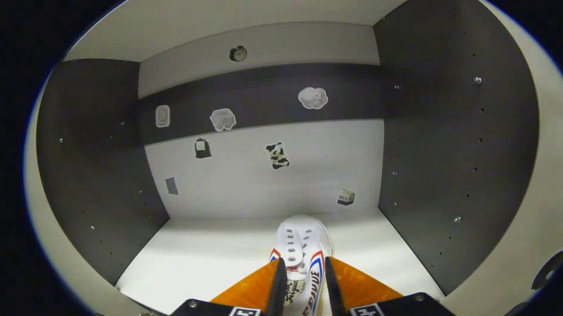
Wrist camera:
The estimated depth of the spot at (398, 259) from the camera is 21 centimetres.
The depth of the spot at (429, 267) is 16 centimetres.
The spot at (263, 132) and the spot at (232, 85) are 11 centimetres apart.
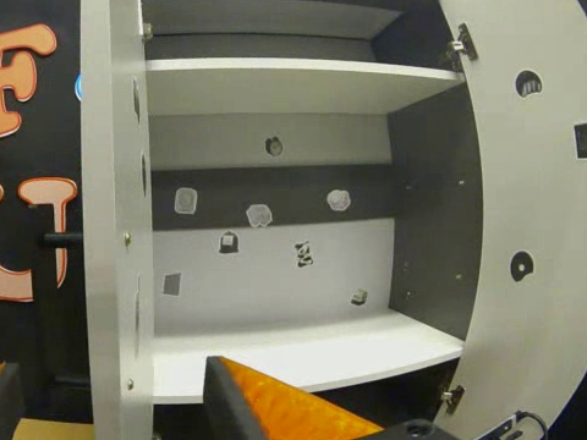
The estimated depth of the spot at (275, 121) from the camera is 69 centimetres.
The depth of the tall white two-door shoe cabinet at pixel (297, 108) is 66 centimetres.
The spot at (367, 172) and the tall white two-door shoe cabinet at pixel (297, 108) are 21 centimetres apart.
